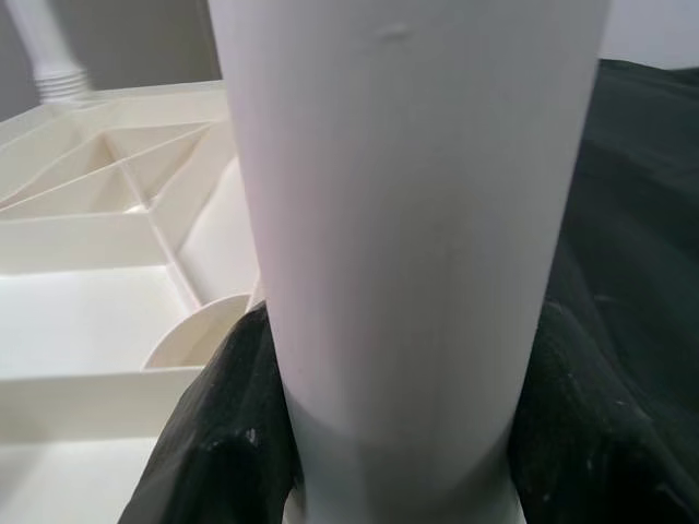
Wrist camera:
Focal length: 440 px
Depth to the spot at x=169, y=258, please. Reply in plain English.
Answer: The range from the camera to the spot at x=169, y=258 is 25.3 cm.
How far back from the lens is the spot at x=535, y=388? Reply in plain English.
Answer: The range from the camera to the spot at x=535, y=388 is 6.2 cm.
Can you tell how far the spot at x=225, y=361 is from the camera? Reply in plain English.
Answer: Seen from the camera, the spot at x=225, y=361 lies at a depth of 6.5 cm.
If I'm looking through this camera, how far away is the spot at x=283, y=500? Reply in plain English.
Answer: In this image, the depth of the spot at x=283, y=500 is roughly 6.5 cm.
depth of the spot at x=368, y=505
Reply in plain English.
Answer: Seen from the camera, the spot at x=368, y=505 lies at a depth of 6.4 cm.
